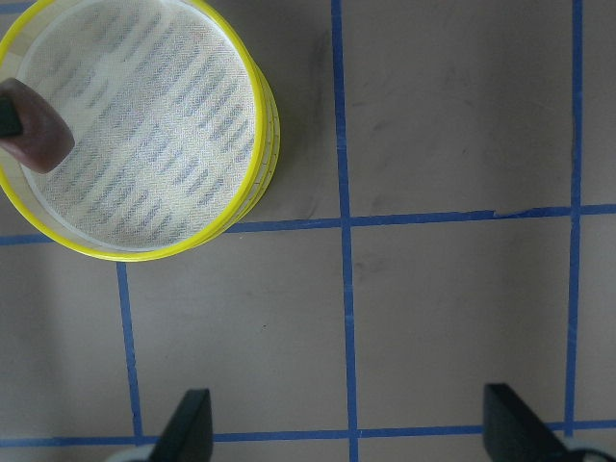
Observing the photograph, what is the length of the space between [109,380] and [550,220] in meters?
0.51

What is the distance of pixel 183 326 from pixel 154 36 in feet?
0.96

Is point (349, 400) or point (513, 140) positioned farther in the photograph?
point (349, 400)

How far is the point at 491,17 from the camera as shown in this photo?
435 millimetres

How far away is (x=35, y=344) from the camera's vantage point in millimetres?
495

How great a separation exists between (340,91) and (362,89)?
0.02 m

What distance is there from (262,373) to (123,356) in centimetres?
15.6

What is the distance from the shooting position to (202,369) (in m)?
0.49

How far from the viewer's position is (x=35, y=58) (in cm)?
36.3

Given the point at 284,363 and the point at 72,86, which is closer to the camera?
the point at 72,86

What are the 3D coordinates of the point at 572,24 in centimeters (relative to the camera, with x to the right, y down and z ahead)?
(25.3, -20.0, 43.4)

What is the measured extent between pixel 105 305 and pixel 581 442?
54.8 centimetres

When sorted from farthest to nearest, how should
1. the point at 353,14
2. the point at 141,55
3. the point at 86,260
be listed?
1. the point at 86,260
2. the point at 353,14
3. the point at 141,55

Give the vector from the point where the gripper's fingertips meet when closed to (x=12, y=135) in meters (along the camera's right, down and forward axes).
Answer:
(-0.198, -0.118, 0.115)

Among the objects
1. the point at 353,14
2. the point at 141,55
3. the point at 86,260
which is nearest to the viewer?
the point at 141,55

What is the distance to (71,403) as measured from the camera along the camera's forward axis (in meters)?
0.50

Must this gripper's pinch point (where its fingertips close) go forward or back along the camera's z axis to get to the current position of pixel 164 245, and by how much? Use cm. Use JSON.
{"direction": "forward", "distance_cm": 21.9}

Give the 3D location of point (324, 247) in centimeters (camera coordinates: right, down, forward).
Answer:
(1.2, 2.1, 47.1)

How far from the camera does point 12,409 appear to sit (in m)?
0.51

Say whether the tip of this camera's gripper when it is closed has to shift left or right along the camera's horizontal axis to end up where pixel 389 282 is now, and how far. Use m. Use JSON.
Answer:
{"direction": "right", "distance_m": 0.070}

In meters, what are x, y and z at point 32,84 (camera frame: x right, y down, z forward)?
(-0.235, -0.120, 0.369)

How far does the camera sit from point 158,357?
493 millimetres

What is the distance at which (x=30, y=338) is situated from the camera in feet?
1.62

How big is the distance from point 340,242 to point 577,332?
10.70 inches

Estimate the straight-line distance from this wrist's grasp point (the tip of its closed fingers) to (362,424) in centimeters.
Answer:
37.5

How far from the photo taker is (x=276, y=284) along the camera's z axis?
18.81 inches

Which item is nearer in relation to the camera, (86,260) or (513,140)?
(513,140)
